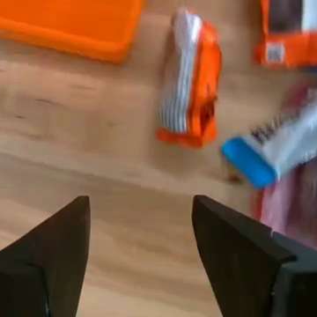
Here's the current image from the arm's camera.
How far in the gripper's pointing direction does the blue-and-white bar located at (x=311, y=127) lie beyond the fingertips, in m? 0.038 m
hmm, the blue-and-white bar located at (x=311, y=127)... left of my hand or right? right
